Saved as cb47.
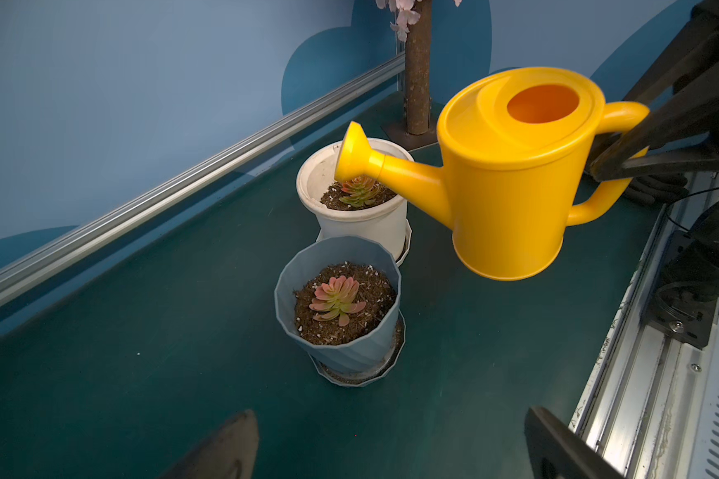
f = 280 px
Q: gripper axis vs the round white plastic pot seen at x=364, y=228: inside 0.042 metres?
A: no
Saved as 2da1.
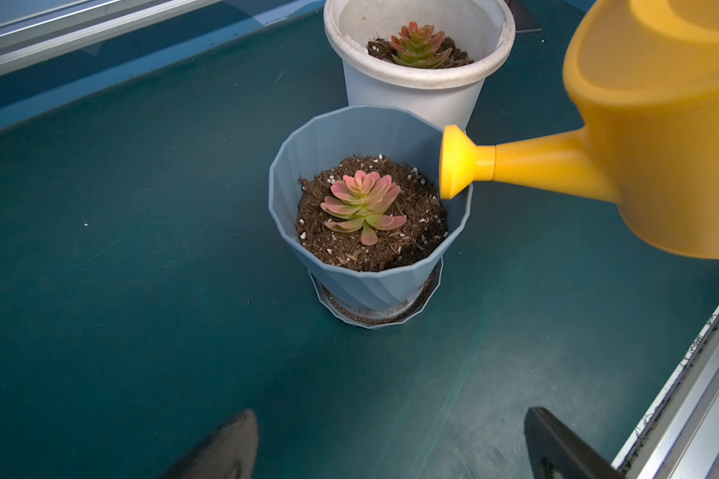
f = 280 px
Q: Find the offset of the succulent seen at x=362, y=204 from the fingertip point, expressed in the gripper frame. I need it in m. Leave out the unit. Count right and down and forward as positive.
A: [-0.022, -0.024, 0.139]
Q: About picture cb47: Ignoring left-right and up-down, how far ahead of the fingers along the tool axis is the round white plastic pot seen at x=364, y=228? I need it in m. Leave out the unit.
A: 0.273
